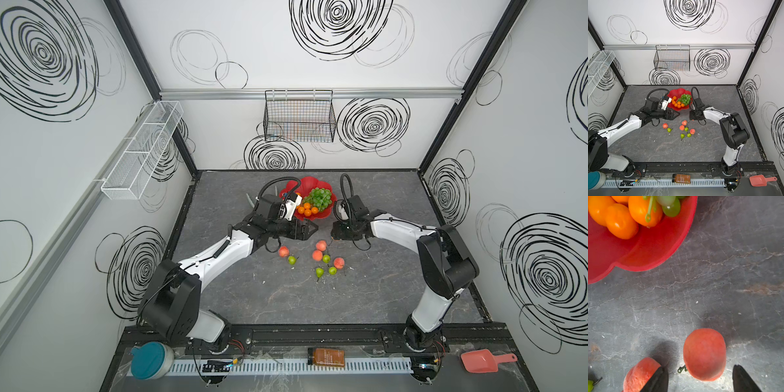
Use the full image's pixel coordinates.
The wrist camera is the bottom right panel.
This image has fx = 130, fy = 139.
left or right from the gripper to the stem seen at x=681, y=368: Left
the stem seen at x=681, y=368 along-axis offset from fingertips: 4 centimeters
